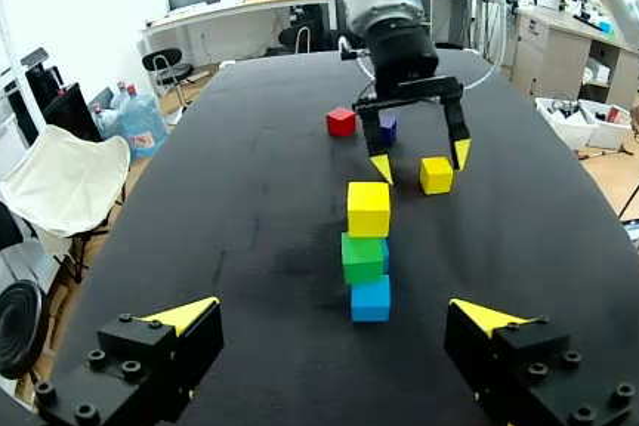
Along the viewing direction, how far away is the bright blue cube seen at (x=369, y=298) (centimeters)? 23.2 cm
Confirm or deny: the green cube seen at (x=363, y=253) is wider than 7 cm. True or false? false
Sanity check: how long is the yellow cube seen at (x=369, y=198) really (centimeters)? 4.2 cm
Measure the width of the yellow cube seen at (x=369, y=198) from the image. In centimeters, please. 3.0 cm
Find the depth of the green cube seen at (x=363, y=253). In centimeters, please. 23.0 cm
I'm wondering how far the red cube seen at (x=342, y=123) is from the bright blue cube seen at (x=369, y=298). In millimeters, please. 271 mm
